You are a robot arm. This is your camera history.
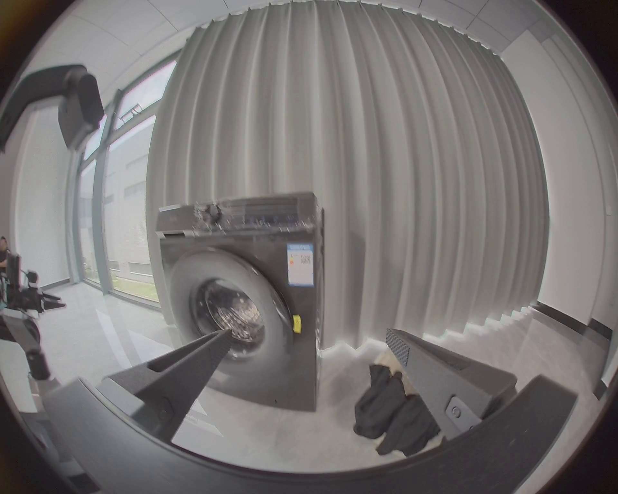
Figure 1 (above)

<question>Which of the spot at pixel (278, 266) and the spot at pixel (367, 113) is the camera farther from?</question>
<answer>the spot at pixel (367, 113)</answer>
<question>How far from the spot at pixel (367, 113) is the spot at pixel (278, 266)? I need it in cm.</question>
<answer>approx. 90.4 centimetres</answer>
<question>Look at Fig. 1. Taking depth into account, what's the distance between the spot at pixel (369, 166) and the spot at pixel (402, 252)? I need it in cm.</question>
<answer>approx. 47.4 centimetres</answer>
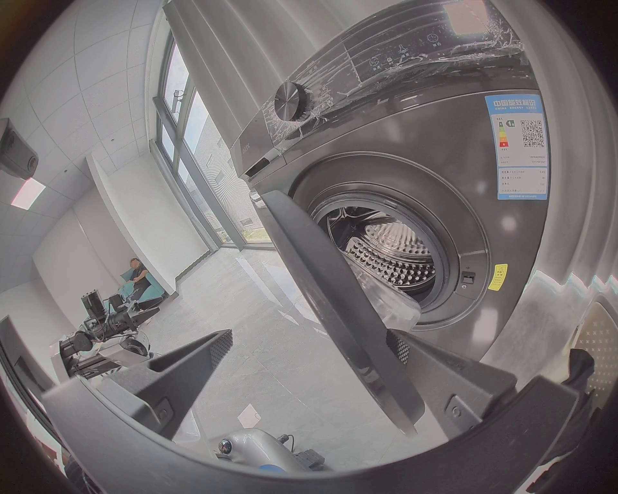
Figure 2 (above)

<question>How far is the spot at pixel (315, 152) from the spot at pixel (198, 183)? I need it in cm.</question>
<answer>approx. 264.2 centimetres</answer>
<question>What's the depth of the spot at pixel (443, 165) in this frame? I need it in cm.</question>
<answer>approx. 14.4 centimetres</answer>
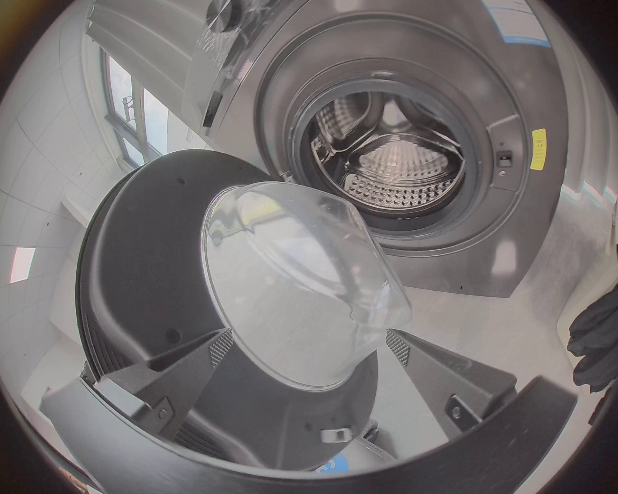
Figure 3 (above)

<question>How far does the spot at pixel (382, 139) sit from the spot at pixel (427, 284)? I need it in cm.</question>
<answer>approx. 47.3 centimetres</answer>
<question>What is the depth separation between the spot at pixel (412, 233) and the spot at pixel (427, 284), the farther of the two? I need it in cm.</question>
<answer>approx. 13.6 centimetres</answer>
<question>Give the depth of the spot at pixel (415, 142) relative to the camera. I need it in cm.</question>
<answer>approx. 38.3 centimetres</answer>
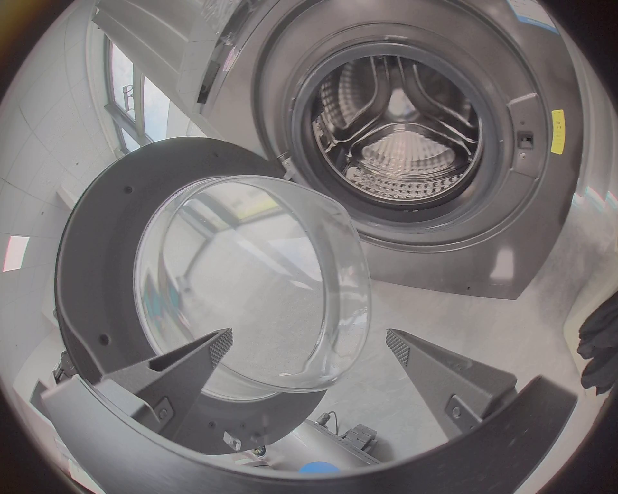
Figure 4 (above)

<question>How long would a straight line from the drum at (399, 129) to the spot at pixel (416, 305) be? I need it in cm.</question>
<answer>approx. 54.2 centimetres</answer>
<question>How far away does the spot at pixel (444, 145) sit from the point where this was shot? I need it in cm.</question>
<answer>approx. 33.9 centimetres</answer>
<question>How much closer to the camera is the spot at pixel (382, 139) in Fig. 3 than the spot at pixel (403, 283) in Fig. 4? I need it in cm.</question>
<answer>7.2 centimetres</answer>
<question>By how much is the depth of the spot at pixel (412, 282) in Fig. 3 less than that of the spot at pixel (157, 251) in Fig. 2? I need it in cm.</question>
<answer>208.3 centimetres</answer>
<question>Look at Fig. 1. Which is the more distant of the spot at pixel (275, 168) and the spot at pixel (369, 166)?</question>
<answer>the spot at pixel (275, 168)</answer>
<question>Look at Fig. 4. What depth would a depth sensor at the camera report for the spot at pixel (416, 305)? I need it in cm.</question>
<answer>approx. 47.2 centimetres</answer>
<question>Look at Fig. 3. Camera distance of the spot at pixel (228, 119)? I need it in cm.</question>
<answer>approx. 25.0 centimetres</answer>
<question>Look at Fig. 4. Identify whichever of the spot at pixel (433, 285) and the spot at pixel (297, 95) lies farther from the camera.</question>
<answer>the spot at pixel (433, 285)</answer>
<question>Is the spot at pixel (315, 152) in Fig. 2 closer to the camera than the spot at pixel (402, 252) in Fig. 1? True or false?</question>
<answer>true</answer>
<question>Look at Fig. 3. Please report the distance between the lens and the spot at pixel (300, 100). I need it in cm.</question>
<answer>approx. 18.6 centimetres</answer>
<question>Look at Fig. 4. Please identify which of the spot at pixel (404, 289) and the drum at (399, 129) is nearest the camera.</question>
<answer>the drum at (399, 129)</answer>
